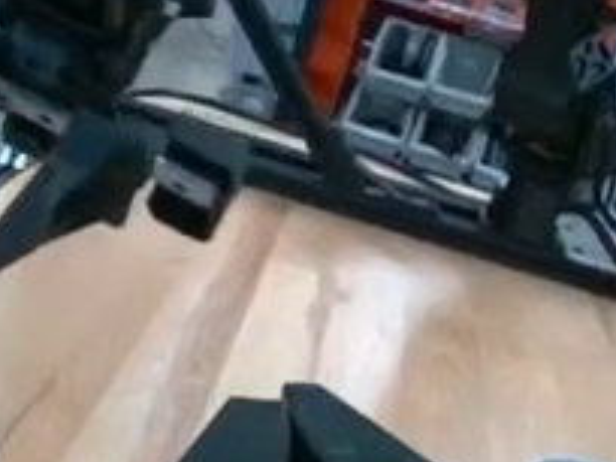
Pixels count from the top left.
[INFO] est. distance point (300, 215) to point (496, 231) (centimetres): 15.3
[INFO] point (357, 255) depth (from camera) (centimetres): 70.0
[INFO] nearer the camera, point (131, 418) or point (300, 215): point (131, 418)
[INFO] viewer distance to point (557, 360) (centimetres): 63.2
